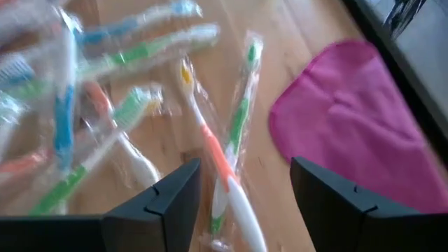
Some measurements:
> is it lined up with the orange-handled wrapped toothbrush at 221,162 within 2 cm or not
No
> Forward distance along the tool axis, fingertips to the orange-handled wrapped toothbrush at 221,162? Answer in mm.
About 59 mm
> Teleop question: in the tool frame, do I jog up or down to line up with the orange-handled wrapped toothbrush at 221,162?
Down
